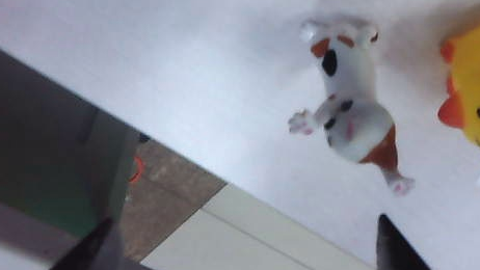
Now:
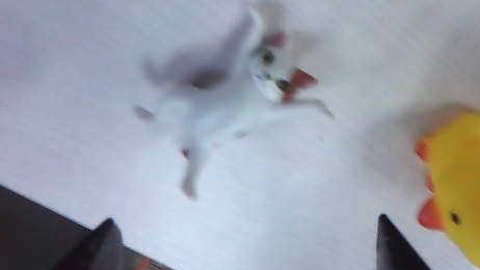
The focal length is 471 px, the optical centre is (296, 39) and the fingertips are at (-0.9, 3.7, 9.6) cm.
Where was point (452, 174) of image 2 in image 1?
[479, 74]
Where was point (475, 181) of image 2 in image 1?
out of view
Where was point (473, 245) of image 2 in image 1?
out of view
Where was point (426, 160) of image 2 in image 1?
[451, 60]
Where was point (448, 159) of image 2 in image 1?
[475, 59]
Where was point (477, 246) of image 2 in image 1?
out of view
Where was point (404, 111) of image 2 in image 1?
[435, 8]
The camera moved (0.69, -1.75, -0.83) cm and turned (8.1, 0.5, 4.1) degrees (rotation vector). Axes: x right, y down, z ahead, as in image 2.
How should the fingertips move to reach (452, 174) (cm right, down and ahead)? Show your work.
Same point in image 1: (479, 74)
Lens distortion: small
Without the rotation = (479, 74) rotated by (-8.1, -0.5, -4.1) degrees = (482, 128)
Parallax in y = 128 - 174 = -46 px
Pixels from centre = 128 - 39 = 89 px
Depth = (focal length * move down - pixels from centre * move ahead) / parallax = (471 * (-1.75) - 89 * (-0.83)) / (-46) = (-824.25 - (-73.87)) / (-46) = -750.38 / (-46) = 16.3 cm
Right of the camera = (x - centre x) * depth / focal length = (452 - 296) * 16.3 / 471 = 5.4 cm
Down from the camera = (y - centre y) * depth / focal length = (174 - 39) * 16.3 / 471 = 4.7 cm
Offset = (right, down, depth) - fingertips = (5.4, 4.7, 16.3) - (-0.9, 3.7, 9.6) = (6.3, 1.0, 6.7) cm
Would the fingertips close on that exact spot? no
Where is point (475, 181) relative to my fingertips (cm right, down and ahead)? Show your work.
Same point in image 1: out of view, so can't triangulate
Depth: about 15.1 cm
Right of the camera = (x - centre x) * depth / focal length = (475 - 296) * 15.1 / 471 = 5.7 cm
Down from the camera = (y - centre y) * depth / focal length = (181 - 39) * 15.1 / 471 = 4.6 cm
Offset = (right, down, depth) - fingertips = (5.7, 4.6, 15.1) - (-0.9, 3.7, 9.6) = (6.6, 0.9, 5.5) cm
Would the fingertips close on that exact spot? no
